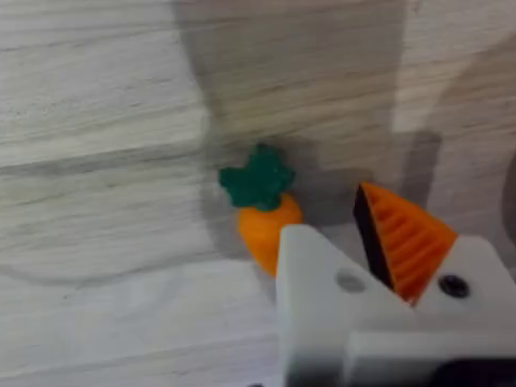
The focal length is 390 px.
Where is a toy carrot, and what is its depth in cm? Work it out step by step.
Pixel: (256, 183)
Edge pixels: (238, 221), (293, 199)
Size in the image = sqrt((293 - 238)**2 + (221 - 199)**2) = 59 px
True size ~ 2.9 cm
Depth = focal length * true size / size in the image = 390 * 2.9 / 59 = 19.2 cm
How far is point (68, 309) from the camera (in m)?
0.210
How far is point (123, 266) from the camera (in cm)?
20.2
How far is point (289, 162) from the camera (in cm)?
18.3
